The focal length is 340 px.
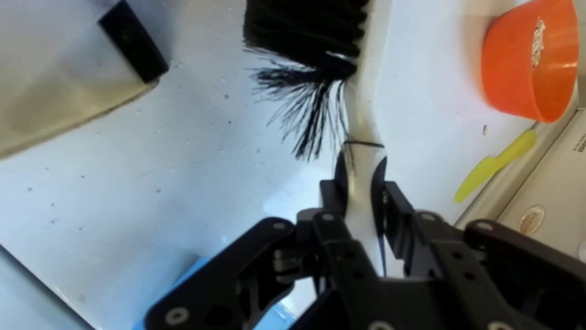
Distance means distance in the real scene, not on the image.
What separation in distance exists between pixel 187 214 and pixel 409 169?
190 millimetres

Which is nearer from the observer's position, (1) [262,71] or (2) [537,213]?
(1) [262,71]

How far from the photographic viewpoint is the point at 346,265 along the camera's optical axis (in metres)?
0.092

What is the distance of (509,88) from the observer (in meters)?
0.301

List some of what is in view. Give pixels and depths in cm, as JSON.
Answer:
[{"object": "cup", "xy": [508, 64], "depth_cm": 29.3}, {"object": "brush", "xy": [320, 41], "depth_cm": 15.7}]

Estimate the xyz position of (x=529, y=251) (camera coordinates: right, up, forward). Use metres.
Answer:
(0.073, -0.027, 0.105)

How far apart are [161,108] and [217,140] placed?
0.110ft

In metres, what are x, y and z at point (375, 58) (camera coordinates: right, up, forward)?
(0.038, 0.052, 0.161)

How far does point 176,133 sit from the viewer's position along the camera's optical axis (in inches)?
6.99

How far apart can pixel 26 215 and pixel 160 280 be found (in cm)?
7.1

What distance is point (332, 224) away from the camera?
122mm

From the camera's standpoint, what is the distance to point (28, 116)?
0.471ft

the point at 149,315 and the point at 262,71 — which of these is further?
the point at 262,71

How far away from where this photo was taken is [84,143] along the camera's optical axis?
157 millimetres

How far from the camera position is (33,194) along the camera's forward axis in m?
0.150

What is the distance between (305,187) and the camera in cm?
22.8

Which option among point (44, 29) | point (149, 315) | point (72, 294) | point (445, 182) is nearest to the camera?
point (149, 315)

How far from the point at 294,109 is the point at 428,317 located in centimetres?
15.5
